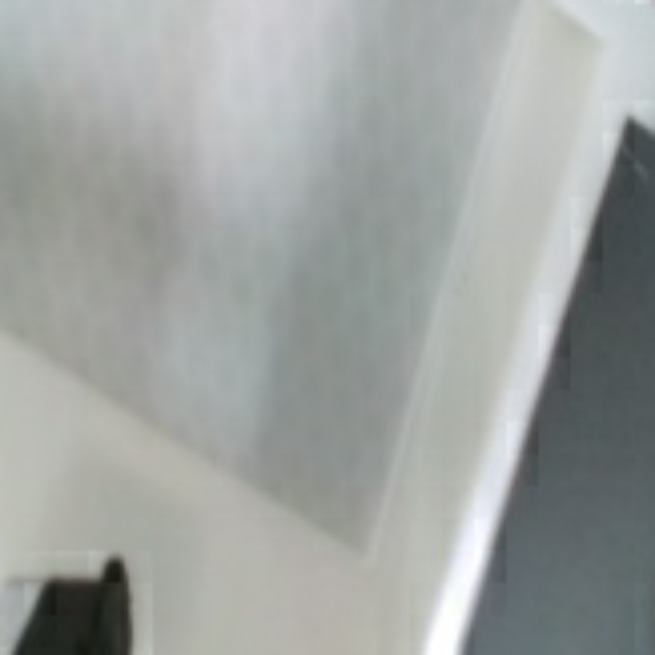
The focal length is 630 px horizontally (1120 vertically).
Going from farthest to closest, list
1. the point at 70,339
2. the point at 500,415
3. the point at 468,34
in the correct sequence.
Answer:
the point at 70,339 → the point at 468,34 → the point at 500,415

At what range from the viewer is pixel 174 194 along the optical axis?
0.126 meters

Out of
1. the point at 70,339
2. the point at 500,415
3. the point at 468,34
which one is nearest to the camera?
the point at 500,415

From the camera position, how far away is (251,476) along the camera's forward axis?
0.138 m

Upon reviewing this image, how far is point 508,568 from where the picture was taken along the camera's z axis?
14.2 cm

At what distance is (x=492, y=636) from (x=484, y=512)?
0.063 meters

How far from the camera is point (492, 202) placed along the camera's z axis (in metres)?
0.112

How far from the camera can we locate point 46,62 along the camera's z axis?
0.122 metres

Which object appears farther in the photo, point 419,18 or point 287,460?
point 287,460

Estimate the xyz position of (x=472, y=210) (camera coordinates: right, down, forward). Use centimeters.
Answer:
(2.8, -1.3, 12.0)

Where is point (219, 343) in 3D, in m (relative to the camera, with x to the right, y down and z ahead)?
(-0.022, 0.002, 0.132)

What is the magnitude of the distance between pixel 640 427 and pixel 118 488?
10.7 cm

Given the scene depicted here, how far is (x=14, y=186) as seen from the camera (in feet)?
0.420

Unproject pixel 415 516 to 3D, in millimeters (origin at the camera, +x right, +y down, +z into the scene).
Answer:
(17, 20, 121)

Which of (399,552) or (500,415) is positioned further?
(399,552)

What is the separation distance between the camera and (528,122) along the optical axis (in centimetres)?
10.1

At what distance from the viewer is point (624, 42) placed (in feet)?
0.244

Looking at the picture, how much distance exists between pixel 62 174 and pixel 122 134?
13mm

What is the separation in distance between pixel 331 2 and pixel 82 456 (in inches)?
2.74

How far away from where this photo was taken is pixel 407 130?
4.68 inches

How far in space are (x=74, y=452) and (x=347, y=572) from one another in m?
0.057

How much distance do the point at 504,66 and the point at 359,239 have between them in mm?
33
